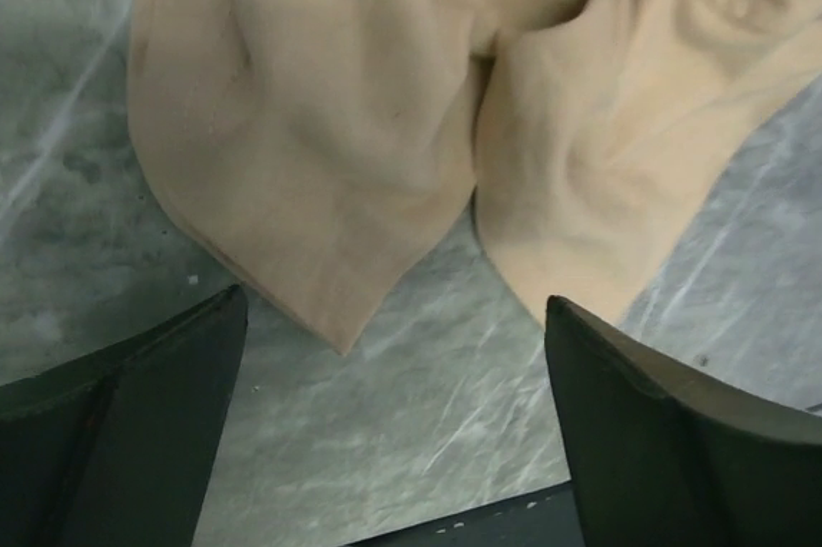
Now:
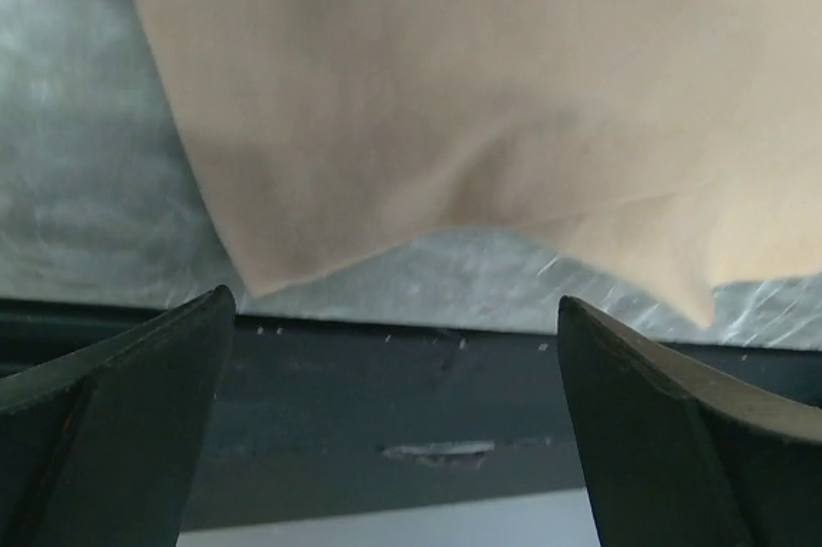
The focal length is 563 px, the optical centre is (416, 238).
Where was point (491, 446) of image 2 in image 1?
out of view
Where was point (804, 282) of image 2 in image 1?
hidden
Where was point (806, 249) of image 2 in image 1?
hidden
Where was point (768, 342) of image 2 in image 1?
hidden
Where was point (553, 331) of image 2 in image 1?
[447, 514]
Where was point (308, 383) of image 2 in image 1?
out of view
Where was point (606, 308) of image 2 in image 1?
[489, 480]
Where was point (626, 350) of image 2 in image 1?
on the gripper
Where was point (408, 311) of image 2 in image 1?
[311, 543]
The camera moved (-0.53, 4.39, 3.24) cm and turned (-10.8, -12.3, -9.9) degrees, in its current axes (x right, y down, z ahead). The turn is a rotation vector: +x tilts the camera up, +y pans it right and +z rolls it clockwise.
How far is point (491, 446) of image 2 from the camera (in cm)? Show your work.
In image 1: out of view, so can't triangulate
Estimated depth ≈ 27.2 cm
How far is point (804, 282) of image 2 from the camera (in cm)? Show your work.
In image 1: hidden, so can't triangulate
Estimated depth ≈ 27.8 cm
